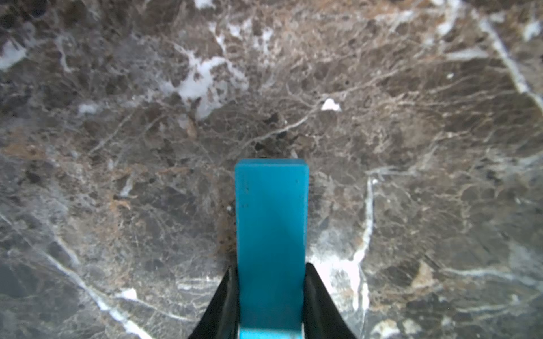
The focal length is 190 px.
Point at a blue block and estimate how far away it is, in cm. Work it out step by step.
Location: (272, 182)
Edge pixels: (237, 249), (305, 249)
Span in the image = 305 - 237 = 68 px
Actual span ≈ 2.8 cm
Depth = focal length * actual span / span in the image = 190 * 2.8 / 68 = 7.8 cm
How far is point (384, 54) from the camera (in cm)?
9.1
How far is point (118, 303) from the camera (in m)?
0.104
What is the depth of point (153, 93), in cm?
9.2
